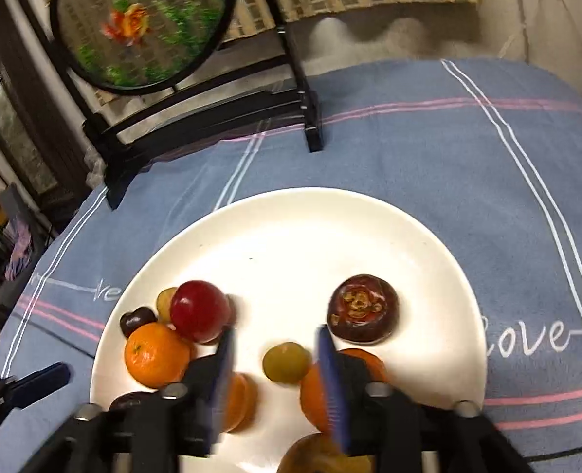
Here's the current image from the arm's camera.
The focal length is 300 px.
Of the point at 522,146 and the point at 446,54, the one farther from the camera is the point at 446,54.
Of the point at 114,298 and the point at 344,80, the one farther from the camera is the point at 344,80.
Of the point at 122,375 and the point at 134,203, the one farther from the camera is the point at 134,203.
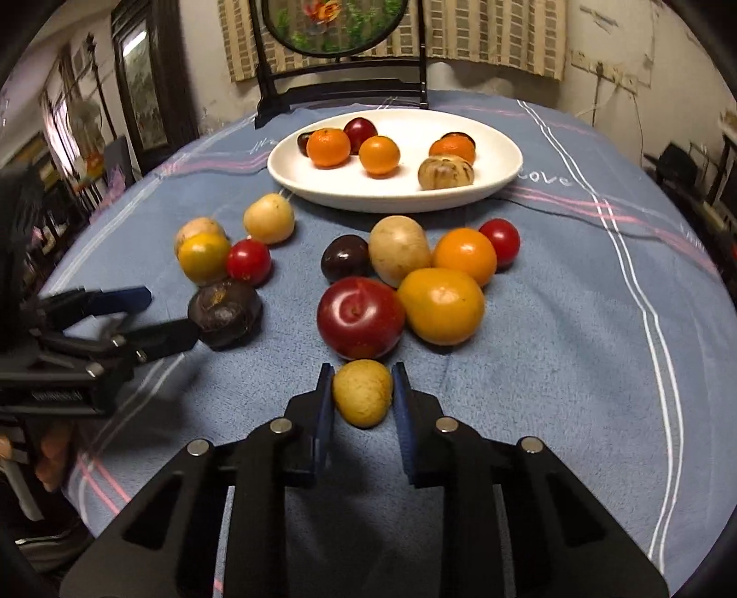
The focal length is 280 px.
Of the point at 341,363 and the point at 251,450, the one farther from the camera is the point at 341,363.
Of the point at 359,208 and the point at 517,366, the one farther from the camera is the point at 359,208.
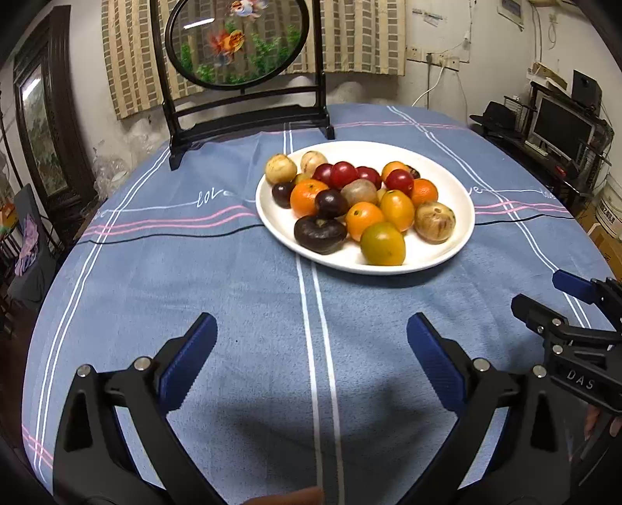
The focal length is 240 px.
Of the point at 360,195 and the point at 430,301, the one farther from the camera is the point at 360,195.
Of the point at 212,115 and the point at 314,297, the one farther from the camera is the point at 212,115.
